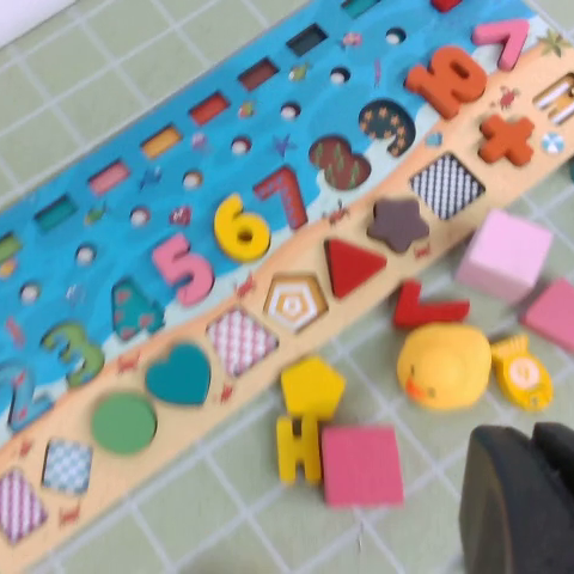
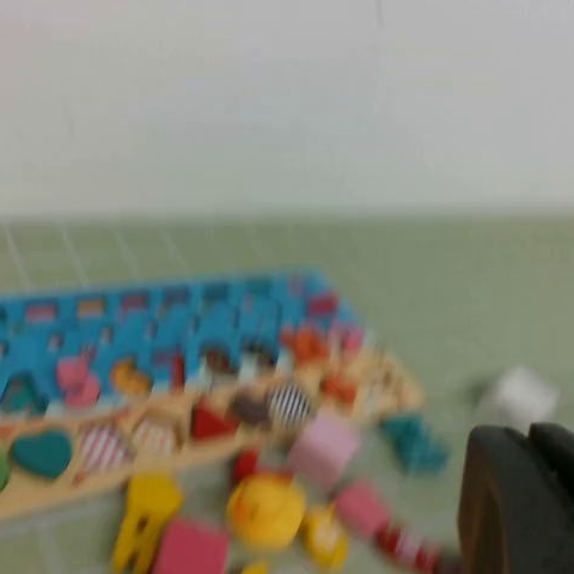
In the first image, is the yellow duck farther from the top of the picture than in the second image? no
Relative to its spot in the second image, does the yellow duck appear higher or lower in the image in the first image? higher
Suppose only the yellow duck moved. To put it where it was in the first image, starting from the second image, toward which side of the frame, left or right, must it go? right
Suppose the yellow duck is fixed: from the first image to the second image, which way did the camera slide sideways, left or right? right
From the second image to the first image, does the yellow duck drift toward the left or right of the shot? right
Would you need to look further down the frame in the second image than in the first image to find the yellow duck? yes
